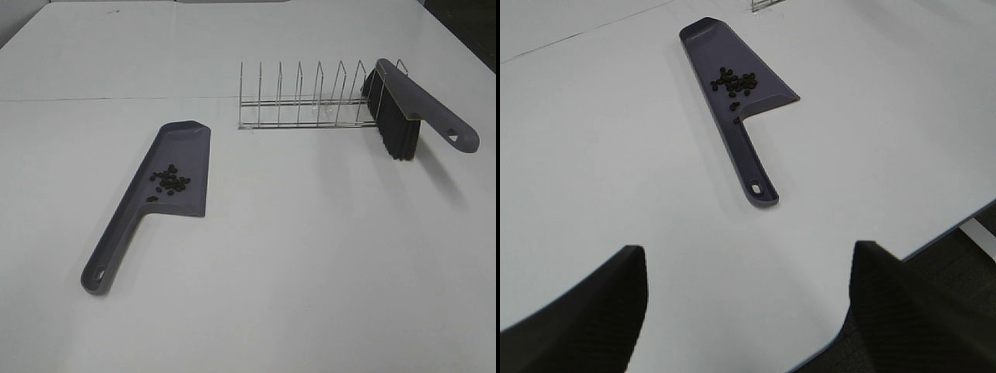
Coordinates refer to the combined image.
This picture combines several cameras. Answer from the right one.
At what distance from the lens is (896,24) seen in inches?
22.33

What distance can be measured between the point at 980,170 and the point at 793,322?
26.0 cm

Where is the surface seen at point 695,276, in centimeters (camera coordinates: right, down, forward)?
(-4.9, 10.2, 37.0)

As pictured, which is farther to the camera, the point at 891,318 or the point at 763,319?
the point at 763,319

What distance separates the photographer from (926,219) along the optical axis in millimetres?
383

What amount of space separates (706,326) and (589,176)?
226 millimetres

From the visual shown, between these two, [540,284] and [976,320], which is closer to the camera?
[976,320]

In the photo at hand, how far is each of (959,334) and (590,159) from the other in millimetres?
456

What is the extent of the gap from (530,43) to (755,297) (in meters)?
0.529

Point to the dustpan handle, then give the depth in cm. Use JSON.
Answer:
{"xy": [752, 167], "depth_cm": 42.5}

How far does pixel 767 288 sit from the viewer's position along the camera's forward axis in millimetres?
355

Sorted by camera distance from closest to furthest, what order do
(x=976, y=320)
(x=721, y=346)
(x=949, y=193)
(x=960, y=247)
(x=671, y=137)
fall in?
(x=976, y=320) → (x=721, y=346) → (x=949, y=193) → (x=671, y=137) → (x=960, y=247)

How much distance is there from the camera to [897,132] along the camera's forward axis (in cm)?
45.1

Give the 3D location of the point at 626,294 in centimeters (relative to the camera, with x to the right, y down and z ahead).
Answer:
(-3.1, 3.2, 10.0)

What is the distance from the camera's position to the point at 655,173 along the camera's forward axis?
1.459 ft

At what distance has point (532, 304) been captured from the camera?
0.367 metres

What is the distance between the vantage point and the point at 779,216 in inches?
15.72

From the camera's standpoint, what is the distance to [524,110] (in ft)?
1.707
